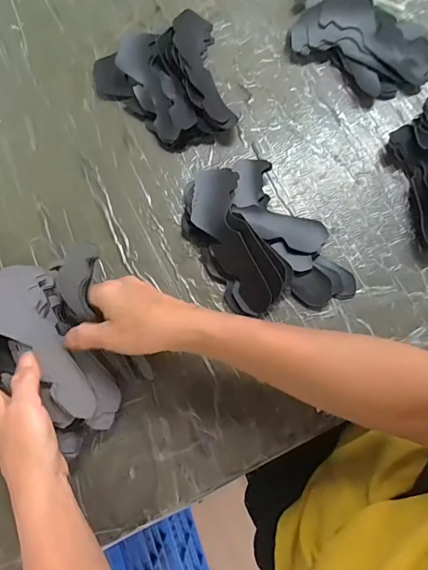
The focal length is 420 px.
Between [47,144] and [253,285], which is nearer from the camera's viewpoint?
[253,285]

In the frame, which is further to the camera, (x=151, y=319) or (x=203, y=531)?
(x=203, y=531)

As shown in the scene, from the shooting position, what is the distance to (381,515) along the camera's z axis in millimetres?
326

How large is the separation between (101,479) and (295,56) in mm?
508

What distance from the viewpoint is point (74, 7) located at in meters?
0.52

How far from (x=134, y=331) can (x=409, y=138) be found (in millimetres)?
351

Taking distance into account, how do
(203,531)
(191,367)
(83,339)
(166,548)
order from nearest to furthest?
1. (83,339)
2. (191,367)
3. (166,548)
4. (203,531)

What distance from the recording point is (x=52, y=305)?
0.41 metres

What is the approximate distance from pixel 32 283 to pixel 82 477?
185 millimetres

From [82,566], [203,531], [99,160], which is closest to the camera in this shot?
[82,566]

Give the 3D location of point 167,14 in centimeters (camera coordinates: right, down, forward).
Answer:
(-5.8, -33.7, 51.3)

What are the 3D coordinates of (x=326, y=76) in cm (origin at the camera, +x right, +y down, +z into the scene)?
(13.3, -24.7, 49.1)

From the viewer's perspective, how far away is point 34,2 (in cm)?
52.2

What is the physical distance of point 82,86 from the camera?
491 millimetres

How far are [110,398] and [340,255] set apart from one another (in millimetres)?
271

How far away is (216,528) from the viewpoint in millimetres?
1049

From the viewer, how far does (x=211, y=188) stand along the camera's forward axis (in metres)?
0.42

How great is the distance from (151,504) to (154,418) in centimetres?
7.3

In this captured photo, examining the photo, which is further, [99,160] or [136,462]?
[99,160]

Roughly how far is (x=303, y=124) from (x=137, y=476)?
1.347ft

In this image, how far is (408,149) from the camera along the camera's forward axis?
44.6 centimetres

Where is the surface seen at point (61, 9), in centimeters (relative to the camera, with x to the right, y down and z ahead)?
(-19.3, -35.0, 51.9)

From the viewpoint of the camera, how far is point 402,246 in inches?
17.15
